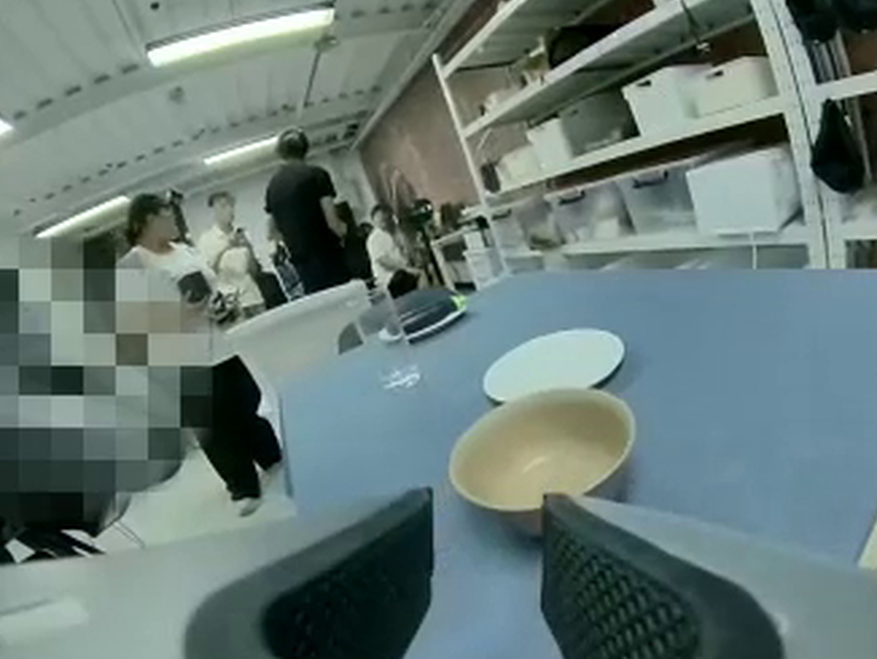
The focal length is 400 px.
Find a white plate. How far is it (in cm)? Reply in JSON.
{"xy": [558, 364], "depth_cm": 42.9}
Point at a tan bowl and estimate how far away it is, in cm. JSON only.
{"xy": [539, 450], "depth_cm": 27.8}
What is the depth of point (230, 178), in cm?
439.5
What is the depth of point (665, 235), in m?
1.576
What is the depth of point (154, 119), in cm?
298.5
